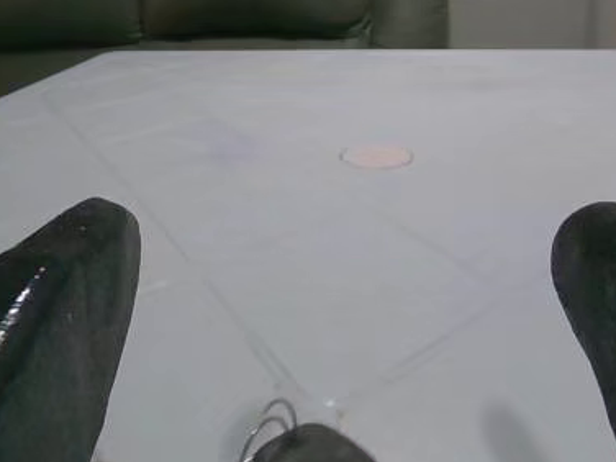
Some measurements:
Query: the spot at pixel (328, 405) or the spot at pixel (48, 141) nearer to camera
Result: the spot at pixel (328, 405)
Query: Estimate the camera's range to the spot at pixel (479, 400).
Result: about 0.225 m
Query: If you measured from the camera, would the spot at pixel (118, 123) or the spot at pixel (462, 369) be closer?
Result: the spot at pixel (462, 369)
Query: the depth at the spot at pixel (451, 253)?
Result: about 0.319 m
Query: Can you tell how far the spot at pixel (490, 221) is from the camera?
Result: about 0.348 m
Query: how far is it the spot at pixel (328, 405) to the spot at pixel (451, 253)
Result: about 0.122 m
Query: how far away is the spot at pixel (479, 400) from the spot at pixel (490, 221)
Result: about 0.142 m
